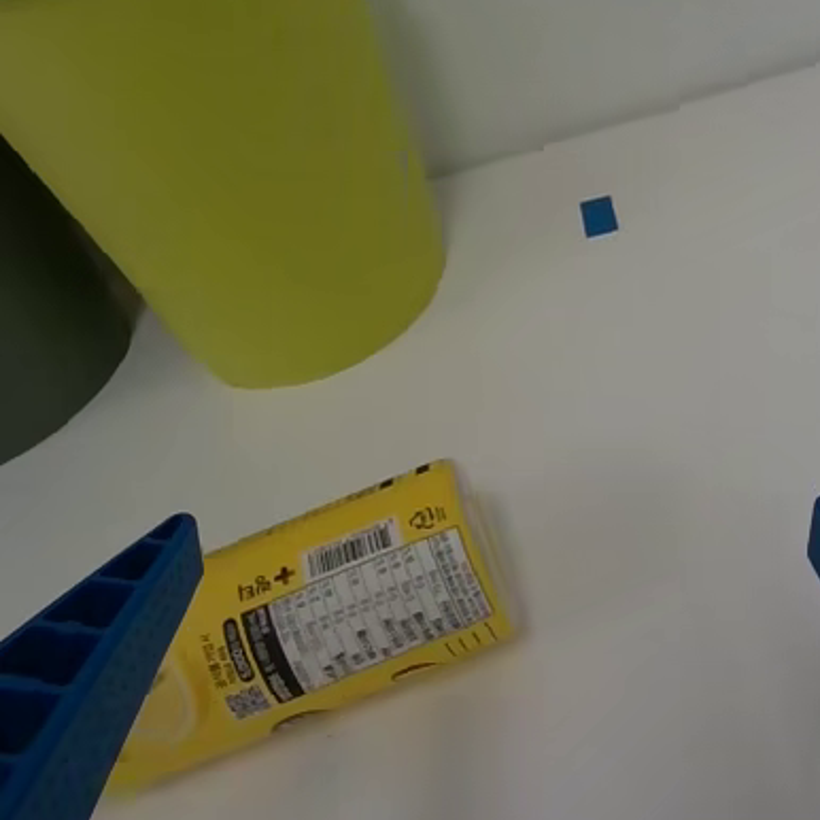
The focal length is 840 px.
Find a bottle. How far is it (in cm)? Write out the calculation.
Location: (319, 629)
Edge pixels: (248, 538), (318, 711)
Size in the image = √((318 − 248)² + (711 − 538)²) = 187 px
Physical size ≈ 6.0 cm
Distance from the camera = focal length × physical size ÷ size in the image = 840 × 6.0 ÷ 187 = 27.0 cm
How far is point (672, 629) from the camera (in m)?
0.279
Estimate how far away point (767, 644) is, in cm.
26.6
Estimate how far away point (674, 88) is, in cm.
55.7
